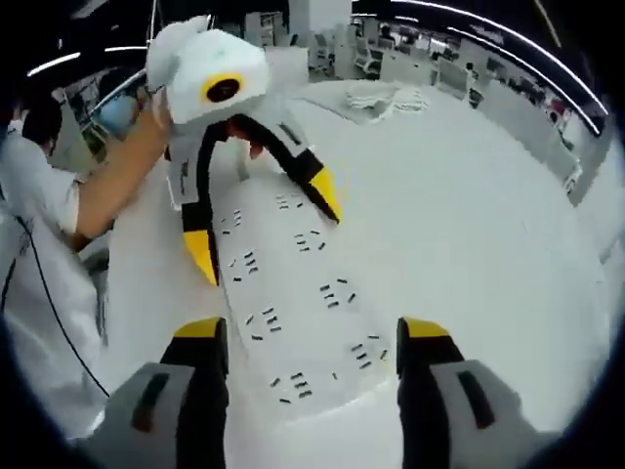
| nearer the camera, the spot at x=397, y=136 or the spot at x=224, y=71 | spot at x=224, y=71 |
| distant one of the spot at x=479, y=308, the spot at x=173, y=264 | spot at x=173, y=264 |
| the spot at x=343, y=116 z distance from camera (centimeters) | 34.4 |
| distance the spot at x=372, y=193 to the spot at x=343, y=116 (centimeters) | 21.5 |
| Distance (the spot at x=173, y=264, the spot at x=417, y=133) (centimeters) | 43.3 |
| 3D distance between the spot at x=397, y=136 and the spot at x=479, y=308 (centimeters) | 29.3 |
